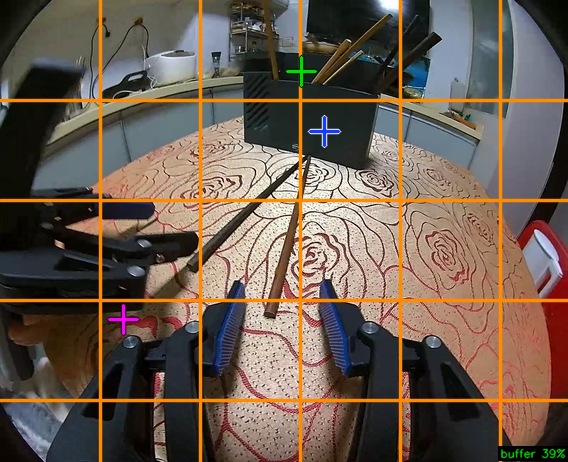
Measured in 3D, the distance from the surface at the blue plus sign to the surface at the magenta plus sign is 31 centimetres.
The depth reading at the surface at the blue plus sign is 28 centimetres.
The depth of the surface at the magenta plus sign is 11 centimetres.
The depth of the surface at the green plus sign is 27 centimetres.
